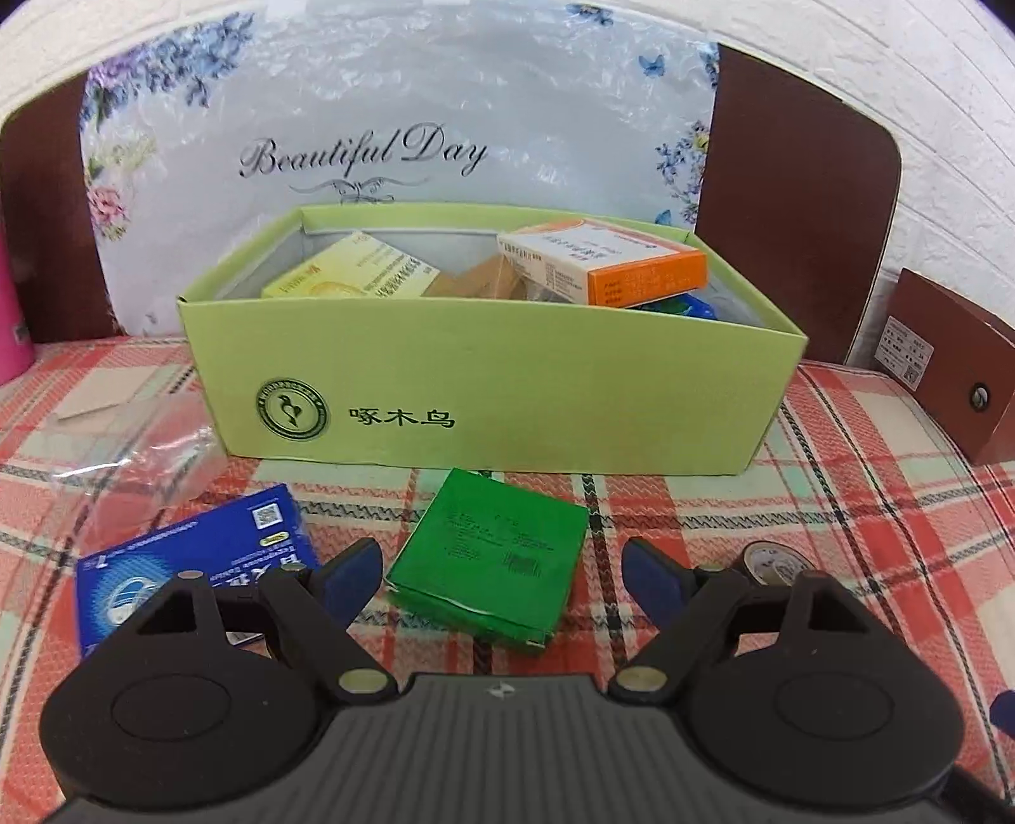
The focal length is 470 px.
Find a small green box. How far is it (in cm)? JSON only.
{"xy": [492, 561], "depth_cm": 16.2}
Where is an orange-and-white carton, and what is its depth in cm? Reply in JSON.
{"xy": [604, 261], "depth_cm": 19.7}
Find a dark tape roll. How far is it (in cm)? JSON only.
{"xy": [769, 561], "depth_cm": 17.1}
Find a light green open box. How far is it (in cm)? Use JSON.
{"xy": [495, 406], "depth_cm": 19.7}
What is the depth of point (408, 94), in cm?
24.0
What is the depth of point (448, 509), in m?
0.178
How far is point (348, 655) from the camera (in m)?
0.065
